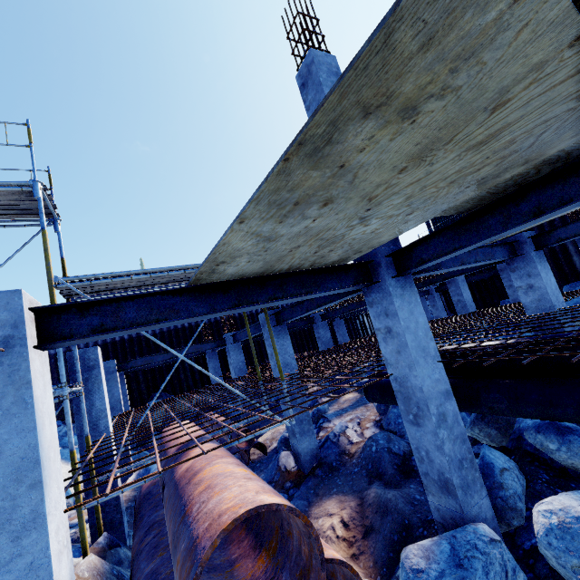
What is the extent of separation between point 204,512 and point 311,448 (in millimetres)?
6212

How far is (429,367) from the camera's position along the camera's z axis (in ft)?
14.8

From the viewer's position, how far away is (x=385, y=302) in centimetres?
471

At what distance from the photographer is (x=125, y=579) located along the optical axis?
4.57 m

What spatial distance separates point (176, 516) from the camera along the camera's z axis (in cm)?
344

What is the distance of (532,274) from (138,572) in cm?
973

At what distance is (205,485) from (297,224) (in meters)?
3.26

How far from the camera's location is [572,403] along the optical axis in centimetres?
443

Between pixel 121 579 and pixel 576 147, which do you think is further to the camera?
pixel 121 579

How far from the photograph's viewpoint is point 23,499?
7.36 feet

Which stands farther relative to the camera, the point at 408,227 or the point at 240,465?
the point at 240,465

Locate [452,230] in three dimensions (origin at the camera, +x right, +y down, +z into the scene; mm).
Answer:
(2170, -792, 3869)

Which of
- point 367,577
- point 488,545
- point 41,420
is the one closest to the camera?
point 41,420

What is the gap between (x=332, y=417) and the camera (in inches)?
446

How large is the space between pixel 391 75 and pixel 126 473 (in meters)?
4.30

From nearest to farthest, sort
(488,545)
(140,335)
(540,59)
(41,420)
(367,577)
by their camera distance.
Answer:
(540,59) → (41,420) → (488,545) → (367,577) → (140,335)

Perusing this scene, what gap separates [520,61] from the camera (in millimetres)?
1278

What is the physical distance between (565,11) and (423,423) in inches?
183

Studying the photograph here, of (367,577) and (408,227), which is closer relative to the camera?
(408,227)

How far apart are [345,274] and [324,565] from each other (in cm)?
349

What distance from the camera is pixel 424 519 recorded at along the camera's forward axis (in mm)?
5145

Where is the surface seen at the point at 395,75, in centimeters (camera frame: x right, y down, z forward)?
(43, -87, 117)

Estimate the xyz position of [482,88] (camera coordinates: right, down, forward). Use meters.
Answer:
(0.92, -0.96, 1.39)
